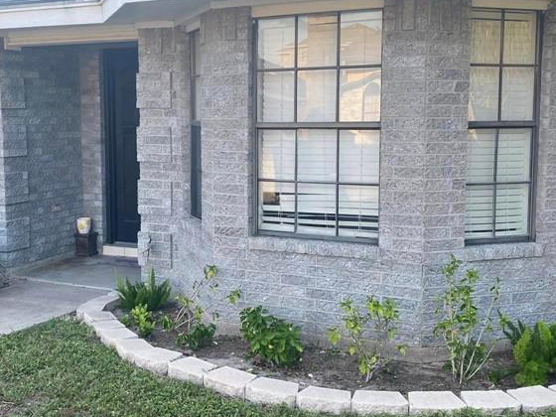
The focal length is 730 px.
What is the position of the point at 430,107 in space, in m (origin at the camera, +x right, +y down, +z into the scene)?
(1.02, -0.68, 5.06)

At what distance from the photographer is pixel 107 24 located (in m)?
6.66

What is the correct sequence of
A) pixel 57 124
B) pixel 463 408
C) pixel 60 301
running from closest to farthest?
pixel 463 408, pixel 60 301, pixel 57 124

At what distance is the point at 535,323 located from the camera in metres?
5.53

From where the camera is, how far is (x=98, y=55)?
8.44 m

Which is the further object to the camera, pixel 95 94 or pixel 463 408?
pixel 95 94

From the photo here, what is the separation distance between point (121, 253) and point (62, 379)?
161 inches

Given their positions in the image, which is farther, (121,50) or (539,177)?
(121,50)

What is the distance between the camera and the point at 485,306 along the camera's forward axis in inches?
211

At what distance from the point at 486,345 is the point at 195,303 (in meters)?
2.25

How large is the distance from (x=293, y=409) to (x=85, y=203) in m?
5.19

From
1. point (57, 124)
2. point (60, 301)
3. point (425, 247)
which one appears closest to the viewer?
point (425, 247)

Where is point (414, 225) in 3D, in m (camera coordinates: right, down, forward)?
(0.93, 0.12, 5.16)

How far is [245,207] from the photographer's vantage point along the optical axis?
5596 millimetres

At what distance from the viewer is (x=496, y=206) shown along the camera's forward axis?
5.50 meters

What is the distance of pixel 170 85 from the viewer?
649 centimetres

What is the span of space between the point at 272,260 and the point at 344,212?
649mm

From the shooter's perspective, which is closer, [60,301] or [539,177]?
[539,177]

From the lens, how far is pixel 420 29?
498cm

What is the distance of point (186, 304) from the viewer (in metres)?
5.75

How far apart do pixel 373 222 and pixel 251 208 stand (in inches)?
36.7

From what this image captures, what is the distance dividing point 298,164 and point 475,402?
6.86 ft

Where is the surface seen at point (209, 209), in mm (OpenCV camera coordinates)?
(-546, 11, 5785)
